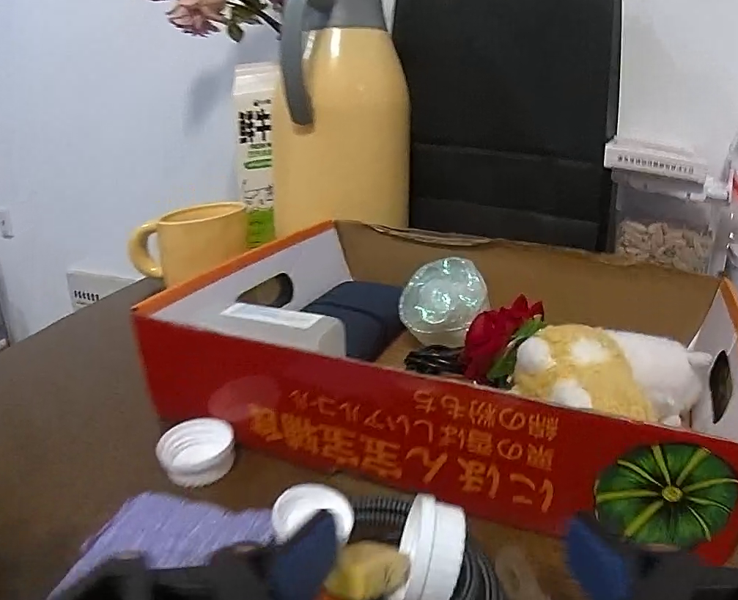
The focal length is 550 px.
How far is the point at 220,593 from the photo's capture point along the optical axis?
0.241ft

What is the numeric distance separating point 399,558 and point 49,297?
152.1cm

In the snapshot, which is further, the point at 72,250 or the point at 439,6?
the point at 72,250

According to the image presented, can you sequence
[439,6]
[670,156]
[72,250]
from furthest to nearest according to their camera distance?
[72,250], [439,6], [670,156]

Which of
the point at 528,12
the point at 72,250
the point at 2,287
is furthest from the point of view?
the point at 2,287

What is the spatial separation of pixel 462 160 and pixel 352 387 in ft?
1.353

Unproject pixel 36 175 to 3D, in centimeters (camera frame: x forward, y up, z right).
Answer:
(123.4, 36.2, -89.1)

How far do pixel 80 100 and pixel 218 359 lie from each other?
1100 millimetres

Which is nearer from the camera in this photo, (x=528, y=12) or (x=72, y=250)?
(x=528, y=12)

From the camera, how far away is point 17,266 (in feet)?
4.699

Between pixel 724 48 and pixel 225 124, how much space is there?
2.432 ft

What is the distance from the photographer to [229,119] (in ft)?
2.831

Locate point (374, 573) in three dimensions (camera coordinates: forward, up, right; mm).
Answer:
(167, -91, 0)

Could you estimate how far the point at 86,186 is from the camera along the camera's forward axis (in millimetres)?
1123

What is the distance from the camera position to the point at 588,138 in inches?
19.51

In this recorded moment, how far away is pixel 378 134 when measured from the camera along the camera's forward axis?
496 millimetres

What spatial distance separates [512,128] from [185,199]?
65.1 cm

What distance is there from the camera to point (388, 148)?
509 millimetres

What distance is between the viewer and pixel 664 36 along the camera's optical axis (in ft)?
1.693

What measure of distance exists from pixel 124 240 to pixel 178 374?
0.939m

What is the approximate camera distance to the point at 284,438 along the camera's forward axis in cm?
26.5

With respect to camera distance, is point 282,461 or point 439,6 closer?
point 282,461

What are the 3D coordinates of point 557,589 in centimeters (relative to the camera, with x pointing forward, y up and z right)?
(18.4, -11.4, 7.3)
